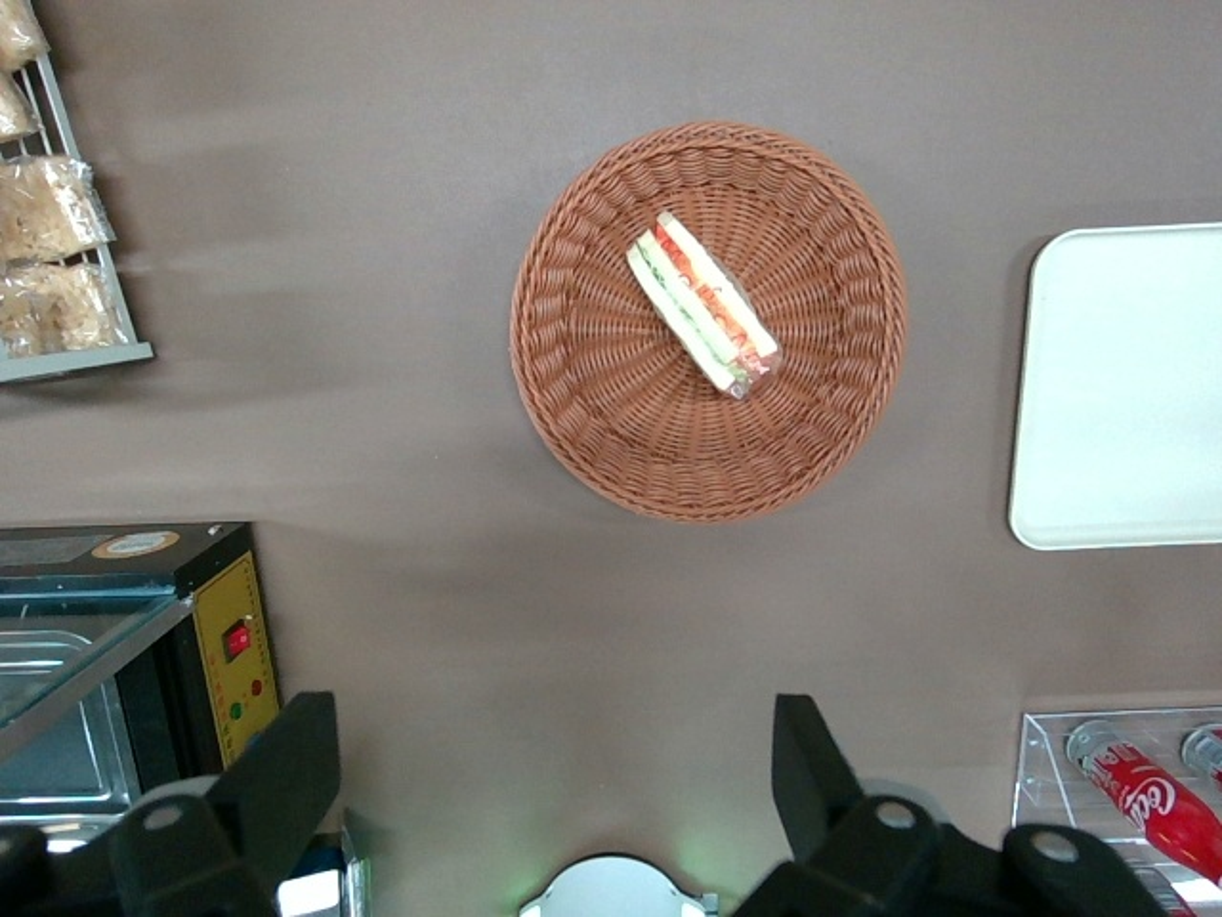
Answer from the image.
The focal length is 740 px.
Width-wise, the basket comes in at 29.2 centimeters.
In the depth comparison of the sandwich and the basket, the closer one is the sandwich.
